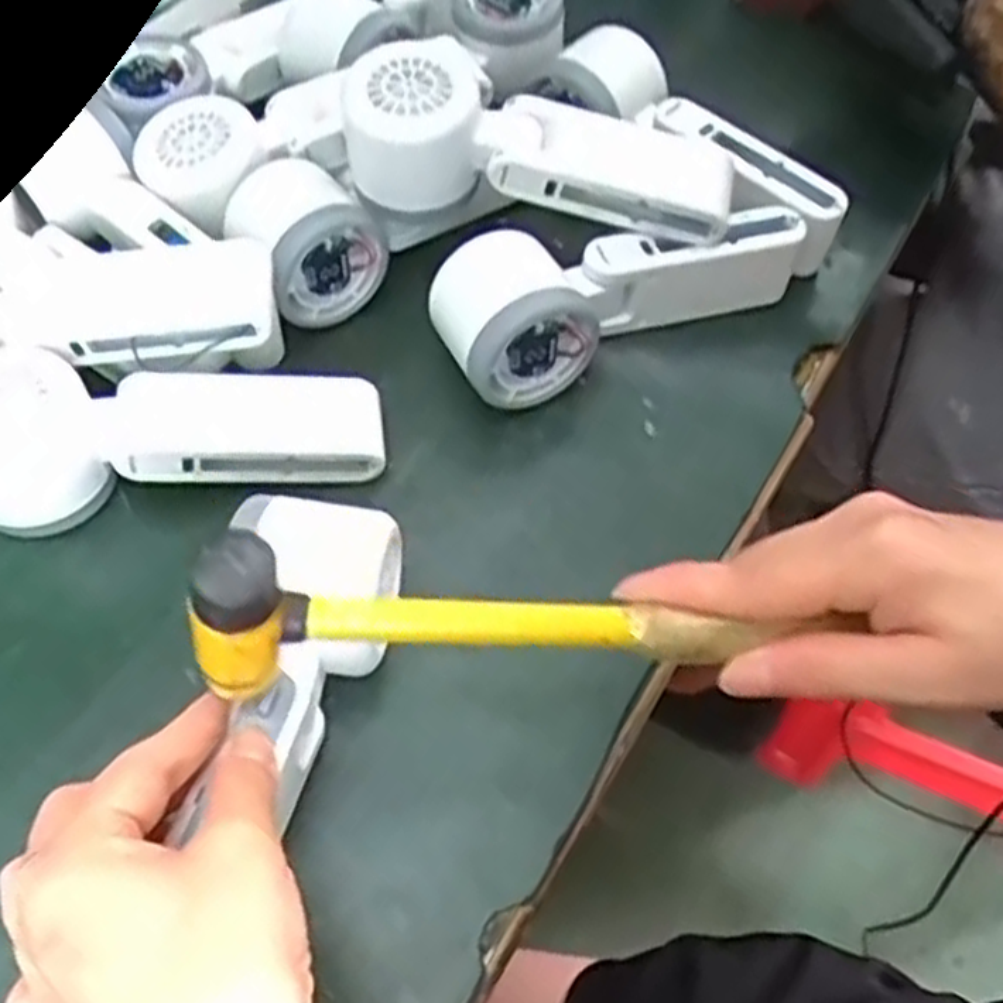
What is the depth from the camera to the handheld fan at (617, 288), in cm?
44.3
